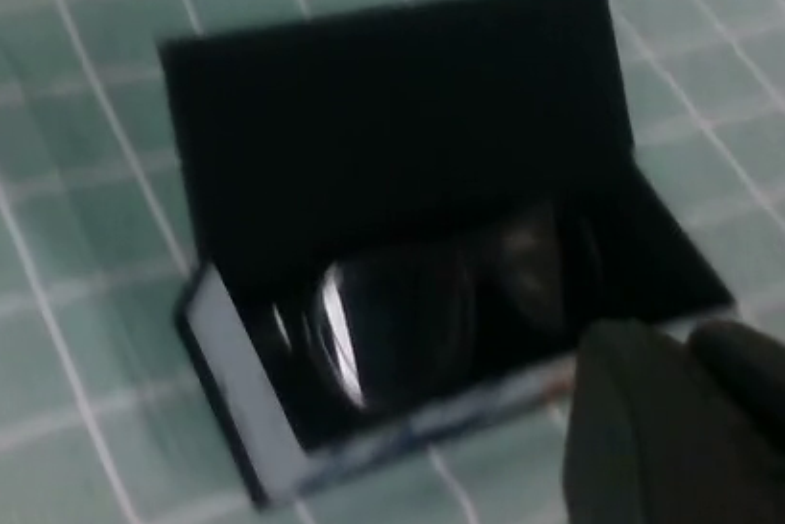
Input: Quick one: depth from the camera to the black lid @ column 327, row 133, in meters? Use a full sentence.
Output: In this image, the depth of the black lid @ column 327, row 133 is roughly 0.331 m.
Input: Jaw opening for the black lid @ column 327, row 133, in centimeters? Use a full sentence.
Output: The real-world width of the black lid @ column 327, row 133 is close to 6.6 cm.
